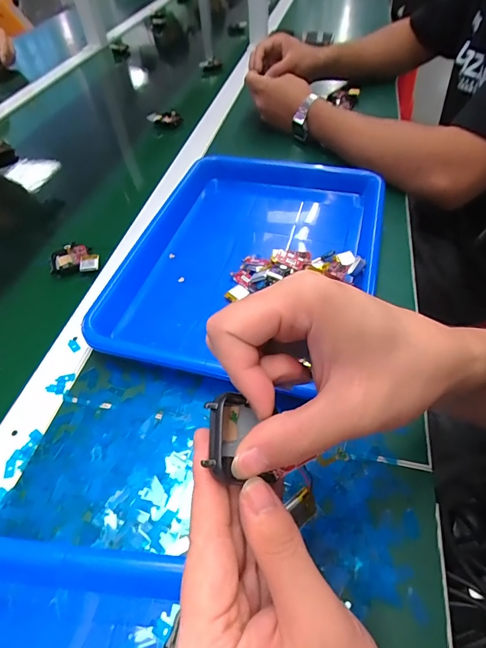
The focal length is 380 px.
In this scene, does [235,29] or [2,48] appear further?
[235,29]

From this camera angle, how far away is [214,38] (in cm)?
173.6

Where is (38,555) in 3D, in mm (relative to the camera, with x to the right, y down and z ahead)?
(-123, 140, 231)

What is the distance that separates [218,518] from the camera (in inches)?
5.89

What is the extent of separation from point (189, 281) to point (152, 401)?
14.4cm

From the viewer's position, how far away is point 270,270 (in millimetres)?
384

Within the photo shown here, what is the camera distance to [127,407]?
0.323 metres

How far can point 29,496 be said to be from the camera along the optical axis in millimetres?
278

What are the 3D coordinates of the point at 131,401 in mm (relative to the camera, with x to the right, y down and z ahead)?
(-95, 66, 326)

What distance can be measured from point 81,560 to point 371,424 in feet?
0.631

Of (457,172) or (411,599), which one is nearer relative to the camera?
(411,599)

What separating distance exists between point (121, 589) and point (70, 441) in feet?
0.385

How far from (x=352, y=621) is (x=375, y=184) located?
1.456ft

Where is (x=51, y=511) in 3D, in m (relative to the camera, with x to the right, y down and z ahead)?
(-0.135, 0.133, 0.270)

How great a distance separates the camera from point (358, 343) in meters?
0.161

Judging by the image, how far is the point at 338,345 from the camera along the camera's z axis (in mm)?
162

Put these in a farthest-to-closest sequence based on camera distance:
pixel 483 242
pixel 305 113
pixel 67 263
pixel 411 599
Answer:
pixel 483 242, pixel 305 113, pixel 67 263, pixel 411 599

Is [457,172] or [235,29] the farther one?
[235,29]

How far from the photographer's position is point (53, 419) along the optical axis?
0.318 m

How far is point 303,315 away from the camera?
16.2cm

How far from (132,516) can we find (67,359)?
6.34 inches

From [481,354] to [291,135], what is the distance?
1.775 ft

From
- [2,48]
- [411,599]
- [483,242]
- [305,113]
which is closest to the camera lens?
[411,599]
